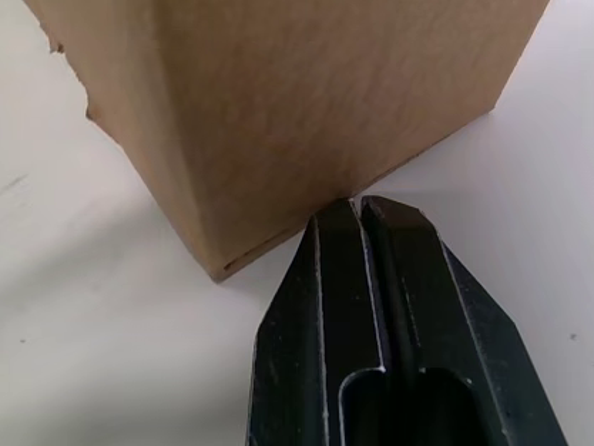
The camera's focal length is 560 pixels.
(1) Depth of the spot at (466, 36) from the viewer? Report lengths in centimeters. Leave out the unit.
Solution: 7.6
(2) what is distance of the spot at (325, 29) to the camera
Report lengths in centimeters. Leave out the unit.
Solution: 5.8
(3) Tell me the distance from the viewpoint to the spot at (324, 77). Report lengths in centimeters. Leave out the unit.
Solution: 6.4
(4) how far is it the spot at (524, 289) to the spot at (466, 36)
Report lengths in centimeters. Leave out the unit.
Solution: 4.3
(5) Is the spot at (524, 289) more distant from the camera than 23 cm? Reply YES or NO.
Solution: NO.
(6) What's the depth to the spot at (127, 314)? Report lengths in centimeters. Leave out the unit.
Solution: 9.1
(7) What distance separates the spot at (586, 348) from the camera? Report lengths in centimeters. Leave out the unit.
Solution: 8.8
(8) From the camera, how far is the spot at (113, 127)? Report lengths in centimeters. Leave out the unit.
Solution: 9.7
